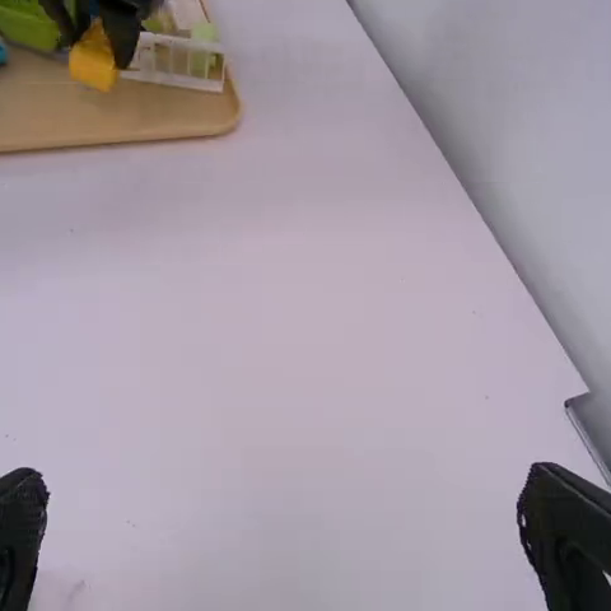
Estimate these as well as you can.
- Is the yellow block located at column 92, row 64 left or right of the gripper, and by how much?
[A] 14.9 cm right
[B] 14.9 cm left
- [B]
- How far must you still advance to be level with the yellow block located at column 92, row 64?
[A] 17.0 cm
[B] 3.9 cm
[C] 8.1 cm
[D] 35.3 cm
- [D]
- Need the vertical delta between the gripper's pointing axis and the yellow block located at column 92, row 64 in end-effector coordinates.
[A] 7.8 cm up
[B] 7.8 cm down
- [A]
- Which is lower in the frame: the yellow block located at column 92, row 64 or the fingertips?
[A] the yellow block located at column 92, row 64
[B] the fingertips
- [B]
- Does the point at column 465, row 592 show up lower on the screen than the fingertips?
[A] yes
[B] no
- [A]
